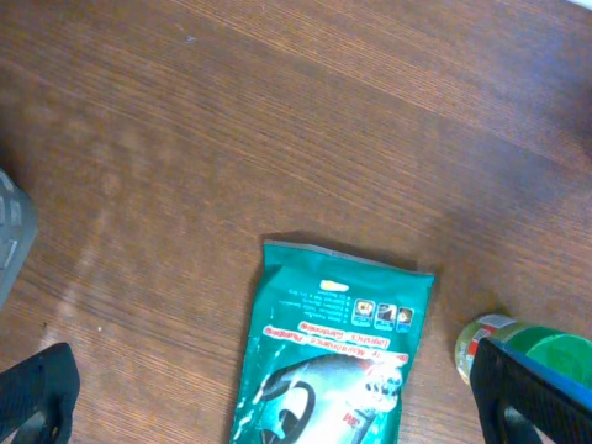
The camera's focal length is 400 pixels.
Query: From the camera's view, compared with the green packet, is the green-lidded jar right or left?
Result: Right
Query: Would the fingertips overshoot the level of the green packet were the gripper moved 10cm forward along its axis? (Y/N)
Result: N
Query: Does a forward translation of 6cm leave the gripper's fingertips short of the point level with the green-lidded jar? (Y/N)
Result: Y
